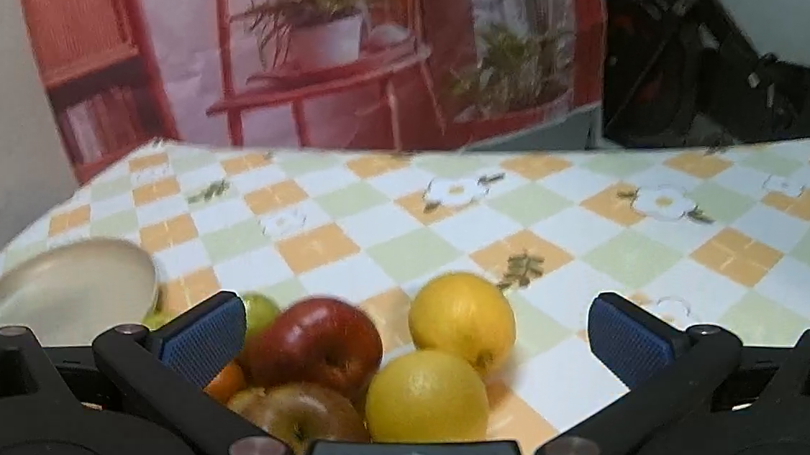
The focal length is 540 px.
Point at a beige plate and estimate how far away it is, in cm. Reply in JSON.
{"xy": [71, 292], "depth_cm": 38.3}
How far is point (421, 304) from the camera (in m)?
0.28
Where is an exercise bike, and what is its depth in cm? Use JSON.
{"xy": [687, 78], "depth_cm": 123.0}
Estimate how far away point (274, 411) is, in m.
0.21
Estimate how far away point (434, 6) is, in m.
1.09
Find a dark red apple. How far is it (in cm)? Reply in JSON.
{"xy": [327, 341], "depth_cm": 25.9}
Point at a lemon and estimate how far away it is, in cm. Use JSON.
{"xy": [426, 396], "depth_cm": 22.0}
